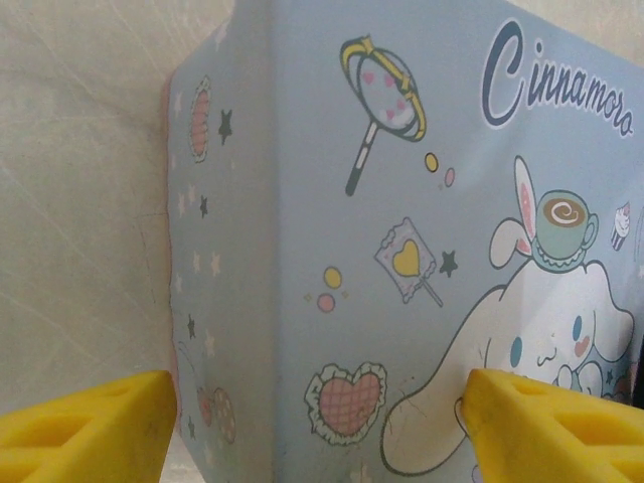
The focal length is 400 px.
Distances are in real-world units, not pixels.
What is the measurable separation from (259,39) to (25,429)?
7.8 centimetres

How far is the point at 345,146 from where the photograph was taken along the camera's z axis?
0.072 metres

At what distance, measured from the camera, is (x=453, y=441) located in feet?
0.316

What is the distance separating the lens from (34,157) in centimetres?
10.1

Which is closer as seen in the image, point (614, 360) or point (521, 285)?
point (521, 285)

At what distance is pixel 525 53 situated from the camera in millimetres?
96

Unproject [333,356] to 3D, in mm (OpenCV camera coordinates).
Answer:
(3, 21, 74)

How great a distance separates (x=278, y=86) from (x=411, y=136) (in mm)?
29

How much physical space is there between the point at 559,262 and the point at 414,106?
0.246 ft

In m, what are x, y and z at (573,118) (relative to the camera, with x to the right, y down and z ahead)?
(0.074, -0.036, 0.112)

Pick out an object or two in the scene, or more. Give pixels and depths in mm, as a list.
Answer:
- pastel tin (403, 231): 81 mm

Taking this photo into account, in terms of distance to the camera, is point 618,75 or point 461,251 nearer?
point 461,251

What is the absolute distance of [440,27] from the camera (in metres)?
0.080

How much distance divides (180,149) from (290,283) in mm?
60

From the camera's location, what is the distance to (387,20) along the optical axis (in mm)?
73

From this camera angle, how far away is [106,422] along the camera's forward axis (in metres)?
0.066

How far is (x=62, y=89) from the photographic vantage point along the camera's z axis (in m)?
0.103

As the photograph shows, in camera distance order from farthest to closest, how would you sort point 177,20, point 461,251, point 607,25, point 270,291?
1. point 607,25
2. point 177,20
3. point 461,251
4. point 270,291
